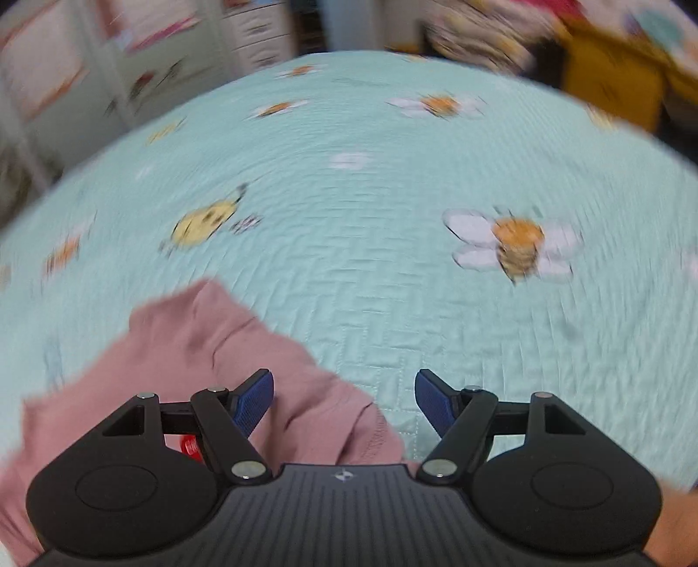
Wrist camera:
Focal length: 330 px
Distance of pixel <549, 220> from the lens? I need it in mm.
About 299mm.
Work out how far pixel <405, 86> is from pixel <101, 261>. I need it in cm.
About 69.8cm.
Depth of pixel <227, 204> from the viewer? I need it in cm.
About 39.2cm.
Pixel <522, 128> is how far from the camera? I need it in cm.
About 44.5cm.
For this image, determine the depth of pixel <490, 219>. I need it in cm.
About 31.0cm.
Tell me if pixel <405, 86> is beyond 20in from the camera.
Yes.
